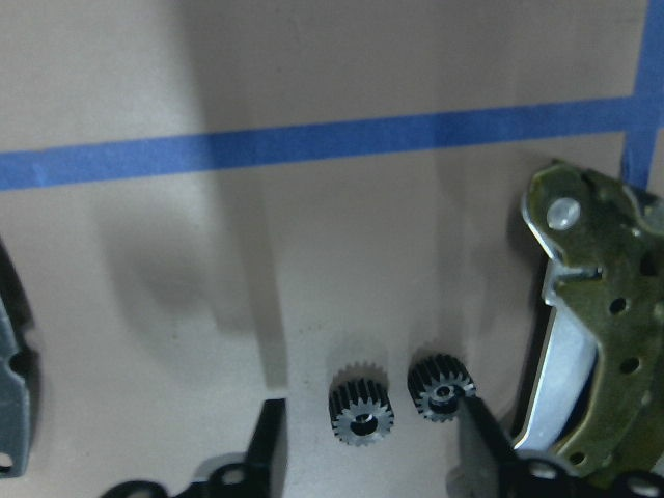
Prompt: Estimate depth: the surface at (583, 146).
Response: around 144 mm

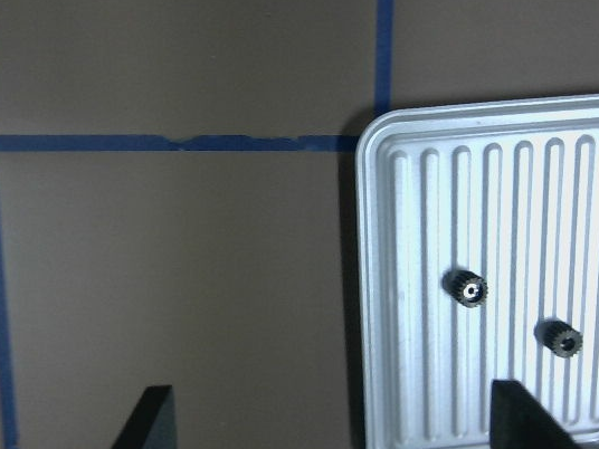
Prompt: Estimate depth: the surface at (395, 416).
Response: around 365 mm

